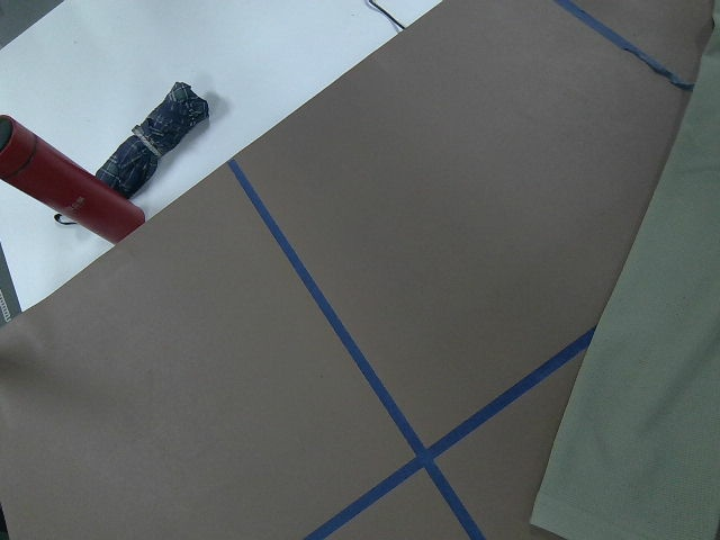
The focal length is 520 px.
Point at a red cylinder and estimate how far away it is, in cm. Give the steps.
Location: (62, 173)
Edges: (46, 205), (76, 164)
Apparent span = √((76 - 46)² + (205 - 164)²) = 51 px
Actual span ≈ 6.4 cm
Depth = focal length · actual span / apparent span = 520 · 6.4 / 51 = 65.3 cm
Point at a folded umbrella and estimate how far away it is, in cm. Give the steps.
Location: (152, 140)
Edges: (136, 124), (167, 153)
Apparent span = √((167 - 136)² + (153 - 124)²) = 42 px
Actual span ≈ 6.3 cm
Depth = focal length · actual span / apparent span = 520 · 6.3 / 42 = 78.0 cm
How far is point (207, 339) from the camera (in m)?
0.545
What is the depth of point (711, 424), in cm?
39.5
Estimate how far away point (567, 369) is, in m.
0.438
